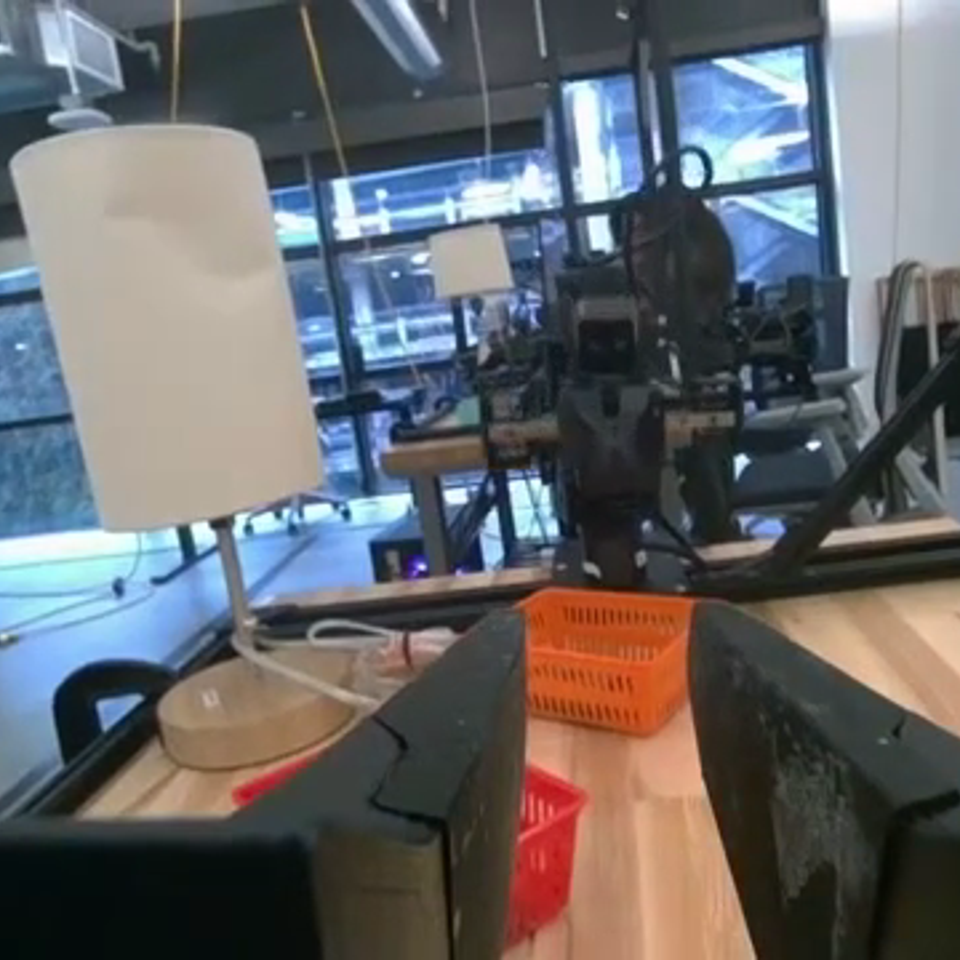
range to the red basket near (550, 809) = 39.8cm
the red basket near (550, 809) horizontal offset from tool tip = Left by 0.5cm
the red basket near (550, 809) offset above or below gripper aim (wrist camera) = Down by 22.0cm
